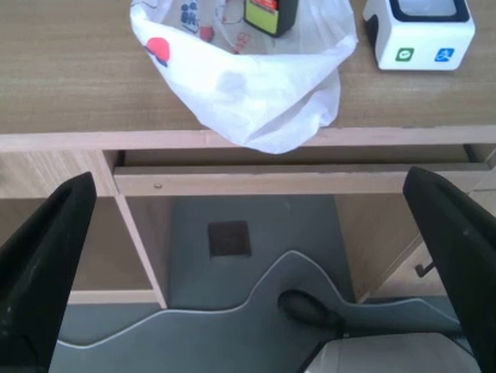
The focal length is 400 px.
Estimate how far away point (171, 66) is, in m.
0.376
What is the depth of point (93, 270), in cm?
97.9
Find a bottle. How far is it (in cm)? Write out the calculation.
Position in the image: (274, 23)
Edge pixels: (245, 6), (296, 6)
Size in the image = 296 − 245 = 51 px
Real size ≈ 6.3 cm
Distance = focal length × real size ÷ size in the image = 400 × 6.3 ÷ 51 = 49.4 cm
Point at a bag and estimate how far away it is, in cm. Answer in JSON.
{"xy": [255, 82], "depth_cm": 36.9}
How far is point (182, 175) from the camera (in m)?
0.524
